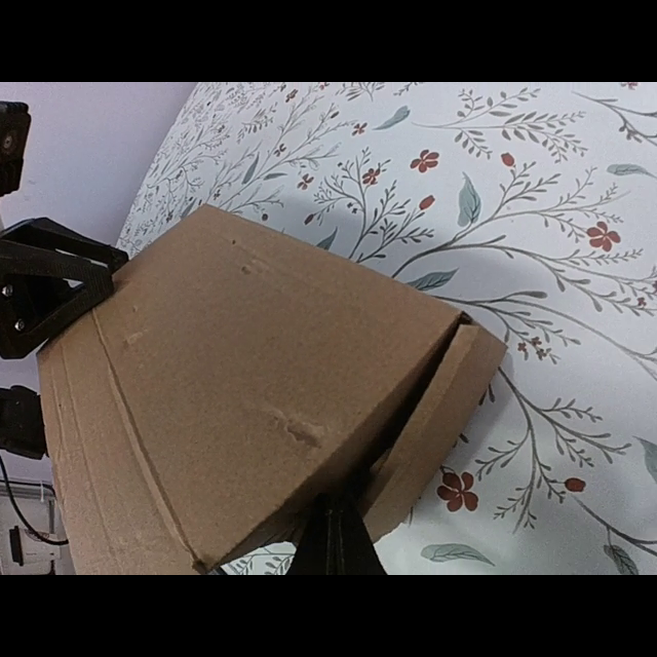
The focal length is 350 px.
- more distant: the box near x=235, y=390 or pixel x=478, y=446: pixel x=478, y=446
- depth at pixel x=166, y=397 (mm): 101
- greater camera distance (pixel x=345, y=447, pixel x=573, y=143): pixel x=573, y=143
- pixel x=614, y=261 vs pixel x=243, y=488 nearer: pixel x=243, y=488
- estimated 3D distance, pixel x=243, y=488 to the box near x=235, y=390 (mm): 29
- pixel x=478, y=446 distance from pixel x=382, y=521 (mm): 50
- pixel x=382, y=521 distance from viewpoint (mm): 108
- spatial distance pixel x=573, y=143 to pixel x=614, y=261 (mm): 65
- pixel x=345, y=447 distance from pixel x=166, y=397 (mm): 60
